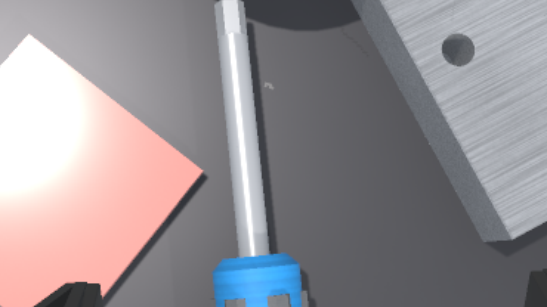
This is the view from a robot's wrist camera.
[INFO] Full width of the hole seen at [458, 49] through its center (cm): 1
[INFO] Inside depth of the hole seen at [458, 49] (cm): 2
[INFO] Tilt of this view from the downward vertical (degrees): 10
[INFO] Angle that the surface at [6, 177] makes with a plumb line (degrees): 90
